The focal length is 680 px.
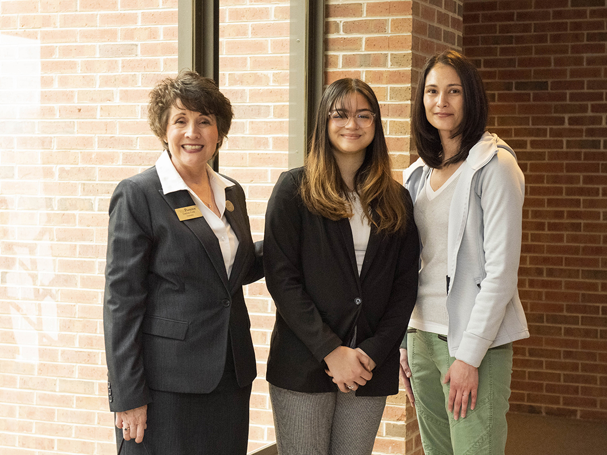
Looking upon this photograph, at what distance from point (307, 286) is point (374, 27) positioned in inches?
73.9

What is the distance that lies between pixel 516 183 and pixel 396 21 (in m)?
1.66

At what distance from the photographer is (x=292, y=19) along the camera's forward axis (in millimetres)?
3481

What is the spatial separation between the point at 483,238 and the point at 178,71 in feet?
4.59

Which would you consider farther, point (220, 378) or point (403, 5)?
point (403, 5)

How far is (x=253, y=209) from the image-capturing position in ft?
11.0

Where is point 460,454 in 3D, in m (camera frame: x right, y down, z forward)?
(0.49, 0.71, 2.12)

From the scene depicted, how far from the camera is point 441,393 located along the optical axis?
2.24 m

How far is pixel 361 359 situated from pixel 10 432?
104 cm

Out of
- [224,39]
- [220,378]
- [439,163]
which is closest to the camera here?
[220,378]

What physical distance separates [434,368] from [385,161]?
702 mm

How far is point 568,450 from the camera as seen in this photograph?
4.28 m

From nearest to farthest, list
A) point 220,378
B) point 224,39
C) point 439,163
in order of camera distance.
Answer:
point 220,378 < point 439,163 < point 224,39

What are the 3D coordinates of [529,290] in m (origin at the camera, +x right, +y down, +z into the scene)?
(1.68, 0.47, 5.01)

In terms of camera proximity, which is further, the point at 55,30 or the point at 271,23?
the point at 271,23

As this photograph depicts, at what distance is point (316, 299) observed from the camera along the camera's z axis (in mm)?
2119

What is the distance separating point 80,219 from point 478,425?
4.83ft

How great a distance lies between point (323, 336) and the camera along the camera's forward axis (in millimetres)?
2052

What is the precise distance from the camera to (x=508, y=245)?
6.65 ft

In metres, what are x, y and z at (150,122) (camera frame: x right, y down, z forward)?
(-0.46, -0.31, 2.02)

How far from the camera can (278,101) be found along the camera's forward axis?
3418 mm

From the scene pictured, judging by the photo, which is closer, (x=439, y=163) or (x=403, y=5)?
(x=439, y=163)

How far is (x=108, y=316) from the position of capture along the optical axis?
183cm
